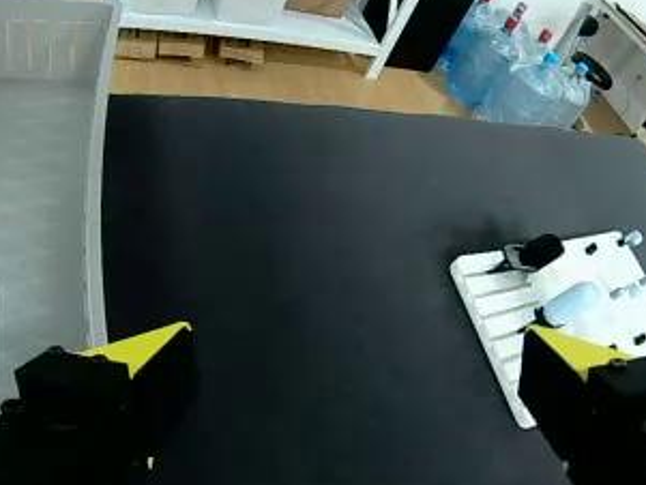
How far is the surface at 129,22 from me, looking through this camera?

approximately 1.34 m

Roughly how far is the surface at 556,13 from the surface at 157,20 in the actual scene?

approximately 2.19 m

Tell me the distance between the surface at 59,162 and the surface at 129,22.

approximately 1.35 m

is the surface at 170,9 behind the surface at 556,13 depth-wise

nope

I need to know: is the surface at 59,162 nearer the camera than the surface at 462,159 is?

yep

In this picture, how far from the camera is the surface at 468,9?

approximately 1.75 m

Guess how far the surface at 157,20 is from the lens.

approximately 1.36 m

